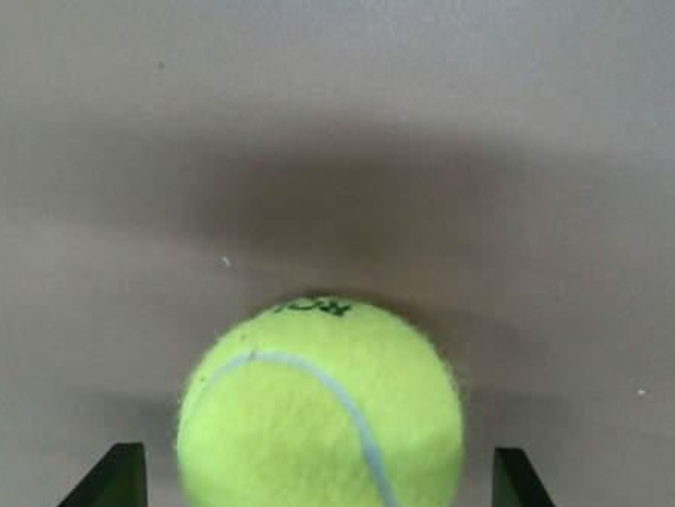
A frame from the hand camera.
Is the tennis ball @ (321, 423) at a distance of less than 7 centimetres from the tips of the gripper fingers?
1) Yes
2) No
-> 1) Yes
